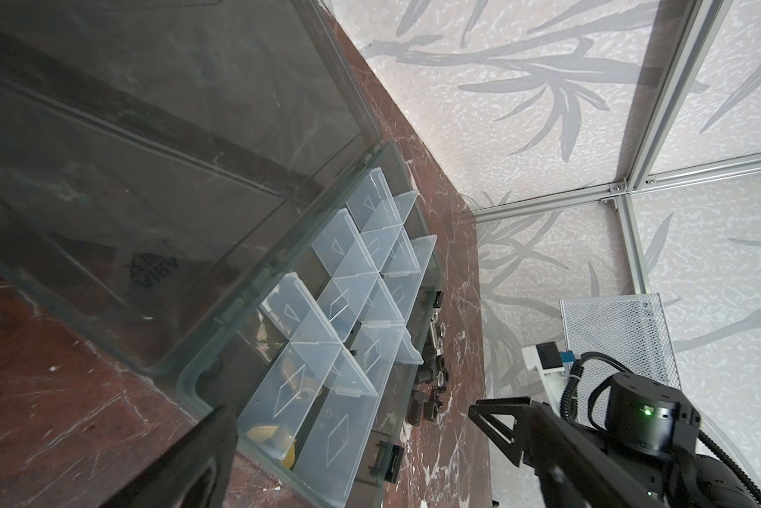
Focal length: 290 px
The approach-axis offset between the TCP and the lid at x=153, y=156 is 115 millimeters.
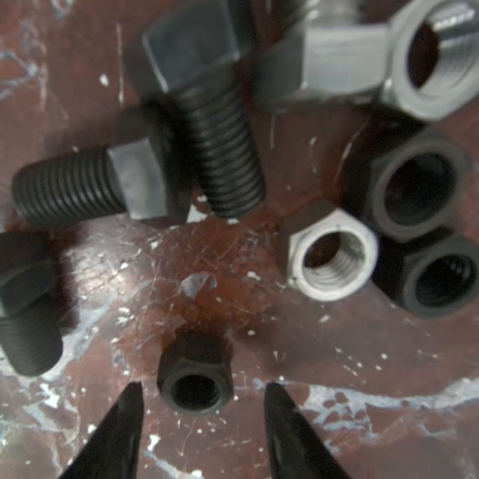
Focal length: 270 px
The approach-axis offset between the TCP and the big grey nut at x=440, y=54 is 9 millimeters.
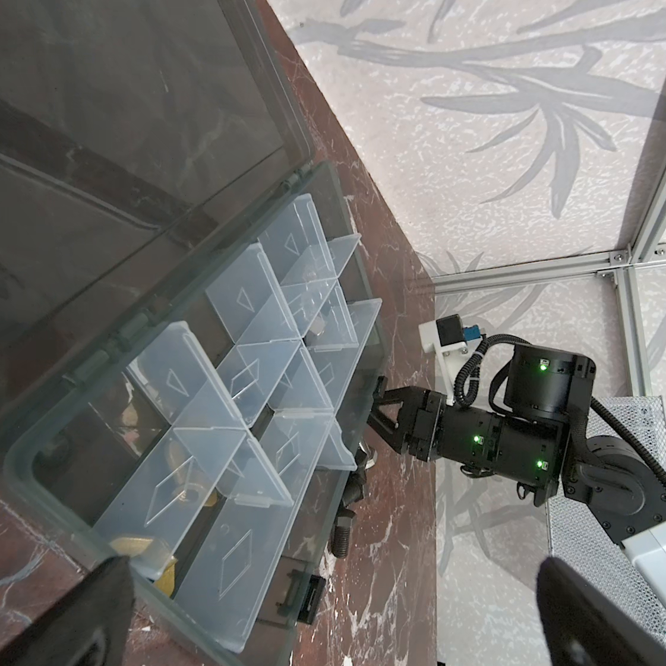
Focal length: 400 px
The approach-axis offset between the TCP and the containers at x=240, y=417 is 104 millimeters.
